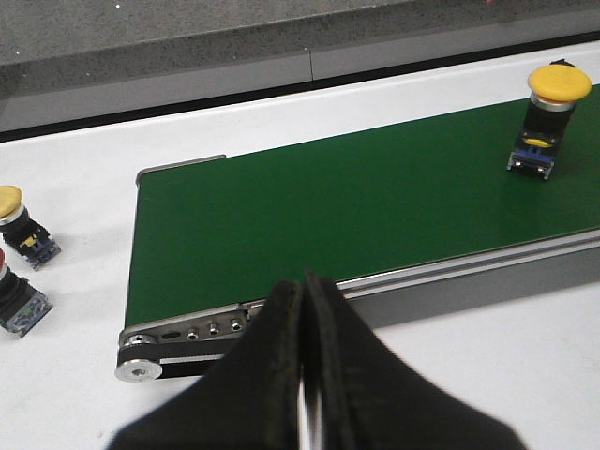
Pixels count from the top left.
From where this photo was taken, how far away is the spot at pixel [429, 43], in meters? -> 0.565 meters
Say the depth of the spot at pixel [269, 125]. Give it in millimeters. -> 541 millimeters
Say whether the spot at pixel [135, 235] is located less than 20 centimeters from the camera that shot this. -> No
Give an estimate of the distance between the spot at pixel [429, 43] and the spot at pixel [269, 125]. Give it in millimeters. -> 221 millimeters
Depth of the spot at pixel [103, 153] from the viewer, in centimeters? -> 53.4 centimeters
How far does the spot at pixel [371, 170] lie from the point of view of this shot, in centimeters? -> 37.4 centimeters
